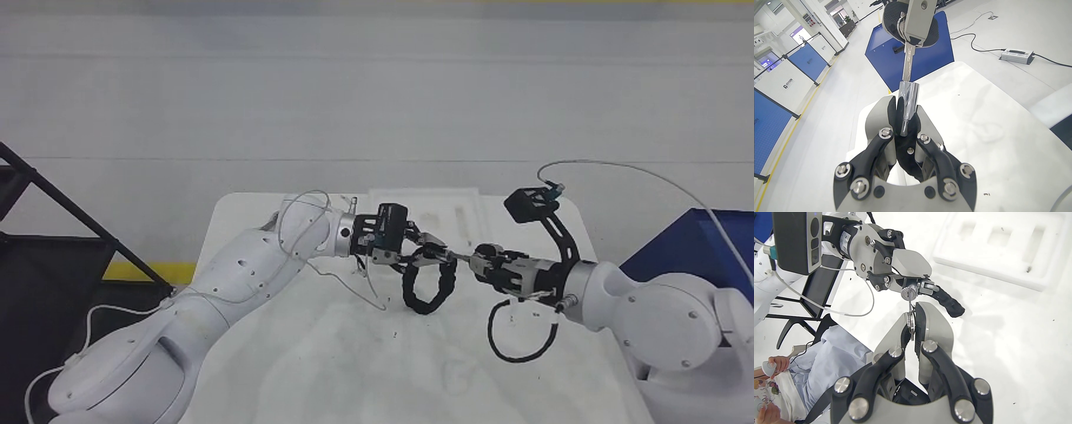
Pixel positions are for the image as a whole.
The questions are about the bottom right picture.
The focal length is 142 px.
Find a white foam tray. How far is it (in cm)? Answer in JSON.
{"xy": [1004, 249], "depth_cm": 35.7}
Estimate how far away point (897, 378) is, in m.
0.09
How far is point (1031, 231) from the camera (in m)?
0.33
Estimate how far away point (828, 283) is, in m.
1.01
